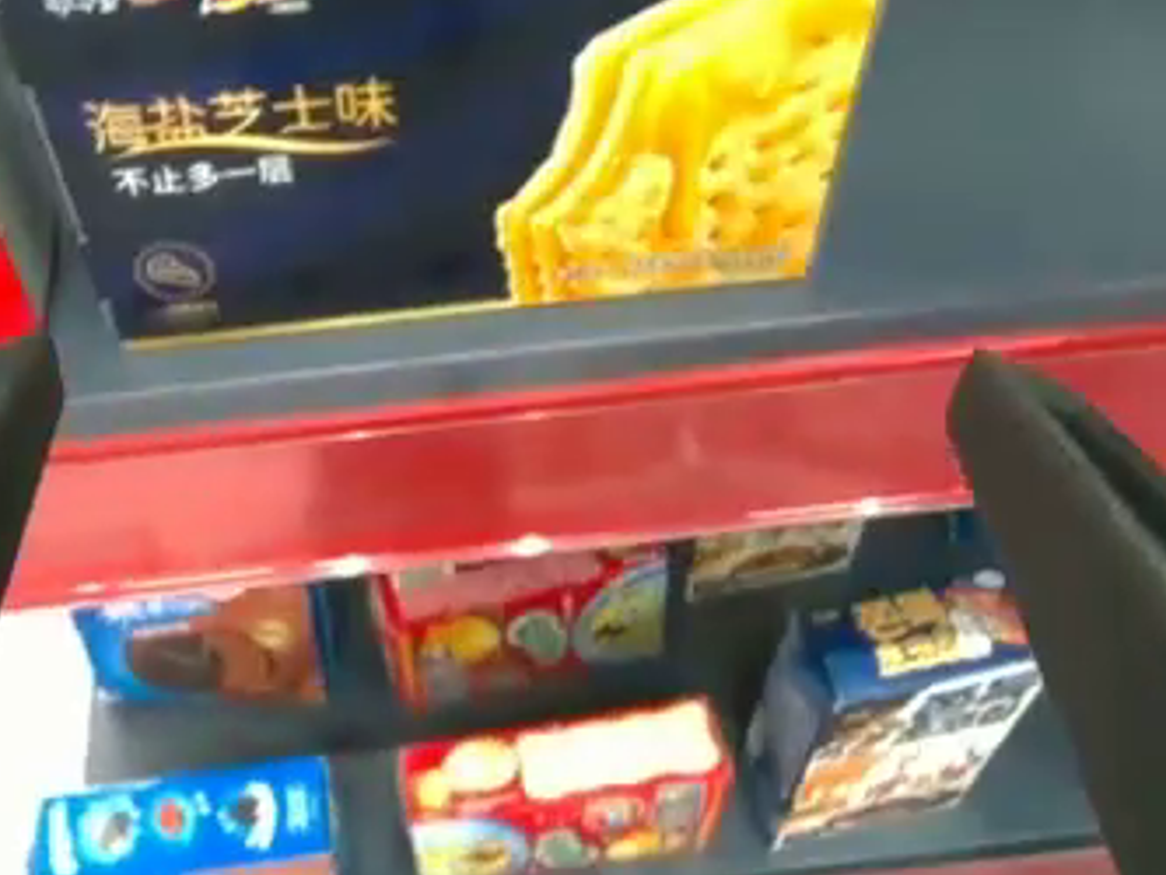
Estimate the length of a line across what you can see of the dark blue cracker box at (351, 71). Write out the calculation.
Real size ≈ 14.6 cm
Edge pixels: (15, 71), (856, 71)
Size in pixels = 856 − 15 = 841 px
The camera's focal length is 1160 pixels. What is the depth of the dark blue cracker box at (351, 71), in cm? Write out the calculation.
Distance = focal length × real size ÷ size in pixels = 1160 × 14.6 ÷ 841 = 20.1 cm
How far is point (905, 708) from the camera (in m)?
0.443
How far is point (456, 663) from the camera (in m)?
0.553
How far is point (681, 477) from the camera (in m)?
0.240
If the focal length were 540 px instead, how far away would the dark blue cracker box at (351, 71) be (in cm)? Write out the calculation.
Distance = focal length × real size ÷ size in pixels = 540 × 14.6 ÷ 841 = 9.4 cm
